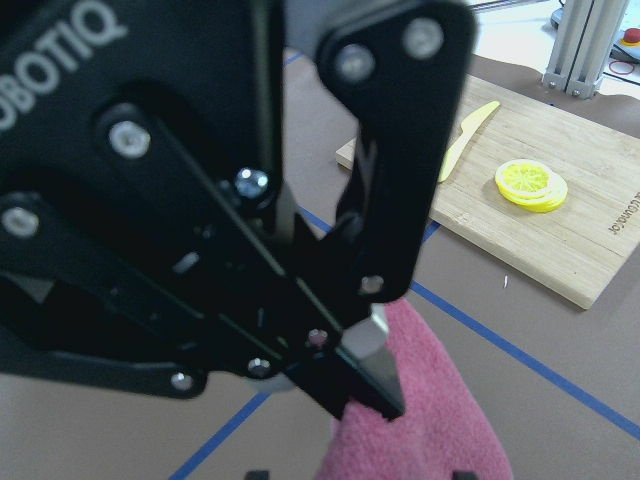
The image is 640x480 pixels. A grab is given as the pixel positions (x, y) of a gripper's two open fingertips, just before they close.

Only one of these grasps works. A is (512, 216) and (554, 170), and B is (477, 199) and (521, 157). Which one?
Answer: A

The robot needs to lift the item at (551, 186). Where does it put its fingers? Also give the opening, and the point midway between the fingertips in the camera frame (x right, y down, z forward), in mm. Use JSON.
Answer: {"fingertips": [[489, 193], [571, 189]], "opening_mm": 84, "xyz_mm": [223, -50, 493]}

